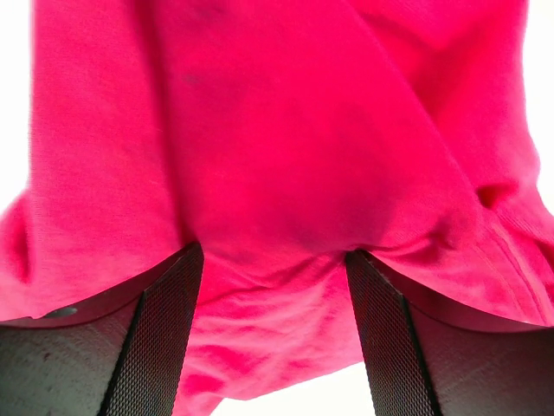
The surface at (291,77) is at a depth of 11.1 centimeters.
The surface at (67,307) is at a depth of 7.6 centimeters.
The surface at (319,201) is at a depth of 13.5 centimeters.
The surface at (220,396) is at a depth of 21.3 centimeters.
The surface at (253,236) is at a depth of 14.2 centimeters.
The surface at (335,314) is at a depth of 16.8 centimeters.
